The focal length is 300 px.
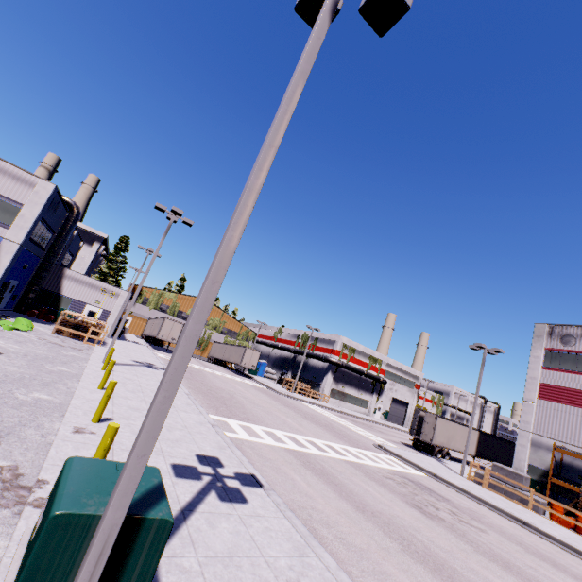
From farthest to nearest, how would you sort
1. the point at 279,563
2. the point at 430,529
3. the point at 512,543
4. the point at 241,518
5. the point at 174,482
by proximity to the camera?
the point at 512,543, the point at 430,529, the point at 174,482, the point at 241,518, the point at 279,563

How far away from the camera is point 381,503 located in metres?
11.1

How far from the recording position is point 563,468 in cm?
2357

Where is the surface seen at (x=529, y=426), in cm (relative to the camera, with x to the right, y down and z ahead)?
(2089, 1194, 2618)

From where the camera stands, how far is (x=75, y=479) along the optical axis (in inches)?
148

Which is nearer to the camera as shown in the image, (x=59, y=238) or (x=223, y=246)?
(x=223, y=246)

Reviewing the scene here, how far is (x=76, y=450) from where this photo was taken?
6.70 m

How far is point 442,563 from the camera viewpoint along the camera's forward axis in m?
8.01

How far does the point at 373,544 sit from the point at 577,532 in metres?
17.8

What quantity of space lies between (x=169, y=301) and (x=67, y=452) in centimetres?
4983

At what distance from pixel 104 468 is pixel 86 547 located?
3.68 ft

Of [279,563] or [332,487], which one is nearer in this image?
[279,563]

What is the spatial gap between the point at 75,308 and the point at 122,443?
90.6 ft

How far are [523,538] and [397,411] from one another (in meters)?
46.7

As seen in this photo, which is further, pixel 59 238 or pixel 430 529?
pixel 59 238

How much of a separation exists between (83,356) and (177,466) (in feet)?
45.3

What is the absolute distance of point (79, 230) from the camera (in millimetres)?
60223

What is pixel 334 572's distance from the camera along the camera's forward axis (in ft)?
18.2

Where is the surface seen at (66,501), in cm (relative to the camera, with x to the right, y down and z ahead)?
(-247, 233, 331)

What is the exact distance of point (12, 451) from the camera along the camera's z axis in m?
6.10

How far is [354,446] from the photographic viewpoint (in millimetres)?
20487

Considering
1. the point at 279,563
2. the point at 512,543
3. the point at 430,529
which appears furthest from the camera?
the point at 512,543

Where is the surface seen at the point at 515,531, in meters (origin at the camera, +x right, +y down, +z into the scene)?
(10.24, 11.01, 13.57)
